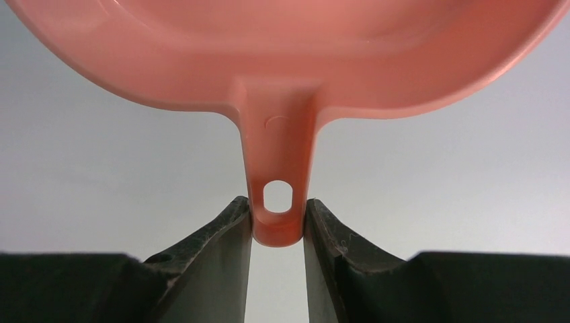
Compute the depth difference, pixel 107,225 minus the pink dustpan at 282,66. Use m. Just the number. 0.17
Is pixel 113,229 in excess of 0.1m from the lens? Yes.
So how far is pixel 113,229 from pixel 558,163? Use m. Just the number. 0.43
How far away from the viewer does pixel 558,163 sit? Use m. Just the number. 0.28
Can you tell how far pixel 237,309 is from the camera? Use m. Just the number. 0.09
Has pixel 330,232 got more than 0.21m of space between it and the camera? No.
